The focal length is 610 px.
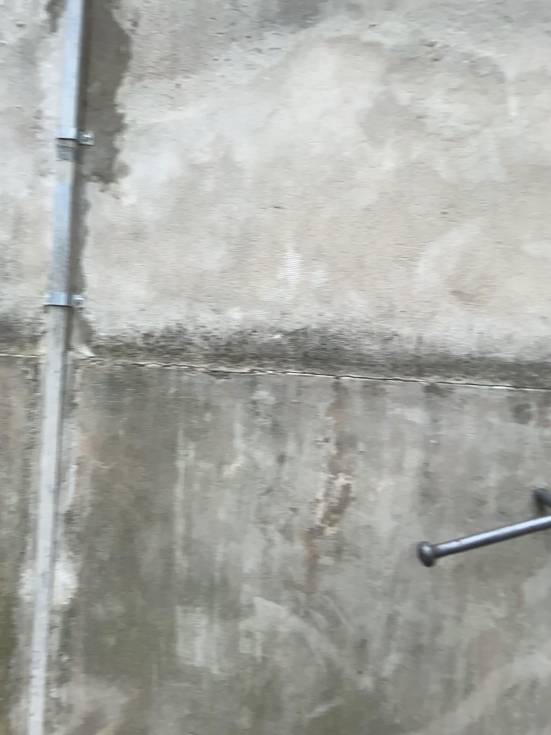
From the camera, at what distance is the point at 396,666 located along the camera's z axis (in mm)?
1463

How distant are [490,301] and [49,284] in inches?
42.0

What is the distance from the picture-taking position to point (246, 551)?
147cm

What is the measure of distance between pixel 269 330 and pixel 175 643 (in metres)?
0.79

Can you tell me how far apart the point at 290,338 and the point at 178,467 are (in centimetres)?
41

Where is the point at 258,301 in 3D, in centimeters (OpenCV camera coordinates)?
(-4, -14, 148)

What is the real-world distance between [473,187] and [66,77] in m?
1.02

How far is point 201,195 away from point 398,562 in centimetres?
100

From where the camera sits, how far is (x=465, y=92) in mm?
1461

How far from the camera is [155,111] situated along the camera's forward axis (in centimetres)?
147

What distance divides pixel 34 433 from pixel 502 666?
125 centimetres

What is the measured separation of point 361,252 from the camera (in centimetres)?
148

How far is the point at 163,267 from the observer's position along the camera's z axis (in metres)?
1.48

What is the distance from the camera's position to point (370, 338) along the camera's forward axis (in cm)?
147

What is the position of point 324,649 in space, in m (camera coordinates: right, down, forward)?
(0.12, 0.70, 1.47)

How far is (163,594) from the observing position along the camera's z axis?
1.47 metres

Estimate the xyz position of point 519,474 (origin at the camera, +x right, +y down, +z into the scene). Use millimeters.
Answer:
(579, 270, 1441)

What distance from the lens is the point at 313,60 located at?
57.8 inches
